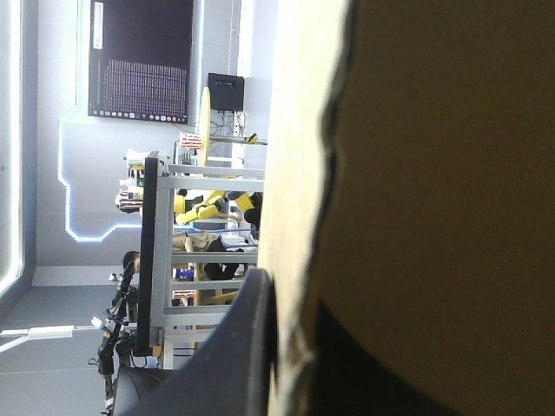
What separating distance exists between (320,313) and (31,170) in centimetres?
596.2

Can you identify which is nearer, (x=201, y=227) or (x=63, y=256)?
(x=201, y=227)

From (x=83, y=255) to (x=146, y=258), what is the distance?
451.8cm

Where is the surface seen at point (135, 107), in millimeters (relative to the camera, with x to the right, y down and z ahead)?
(-1737, -1232, 5195)

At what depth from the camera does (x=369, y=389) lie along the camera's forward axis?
0.215 feet

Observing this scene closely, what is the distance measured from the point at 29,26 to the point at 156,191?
4.451 metres

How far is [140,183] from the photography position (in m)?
2.364

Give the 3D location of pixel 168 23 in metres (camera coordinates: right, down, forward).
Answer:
(-1.294, -2.183, 5.006)

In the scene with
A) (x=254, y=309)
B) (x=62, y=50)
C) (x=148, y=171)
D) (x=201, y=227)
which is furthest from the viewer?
(x=62, y=50)

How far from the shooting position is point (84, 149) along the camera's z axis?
206.80 inches

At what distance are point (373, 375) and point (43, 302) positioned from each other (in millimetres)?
5954

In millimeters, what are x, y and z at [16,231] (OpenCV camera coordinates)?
(-3121, 277, 5177)

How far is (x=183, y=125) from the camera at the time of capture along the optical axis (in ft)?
17.540

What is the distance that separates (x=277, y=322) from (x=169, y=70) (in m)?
5.475

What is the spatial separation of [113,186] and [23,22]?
2.058m

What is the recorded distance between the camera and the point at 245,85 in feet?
16.200

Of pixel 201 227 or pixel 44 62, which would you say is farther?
pixel 44 62

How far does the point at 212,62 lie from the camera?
5203mm

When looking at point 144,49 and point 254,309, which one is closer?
point 254,309

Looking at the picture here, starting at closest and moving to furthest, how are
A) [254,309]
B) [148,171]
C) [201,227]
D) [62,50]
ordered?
[254,309], [148,171], [201,227], [62,50]

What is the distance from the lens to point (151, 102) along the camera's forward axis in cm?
520.6

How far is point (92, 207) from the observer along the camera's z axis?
5.450 metres

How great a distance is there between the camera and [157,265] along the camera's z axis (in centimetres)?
162.8
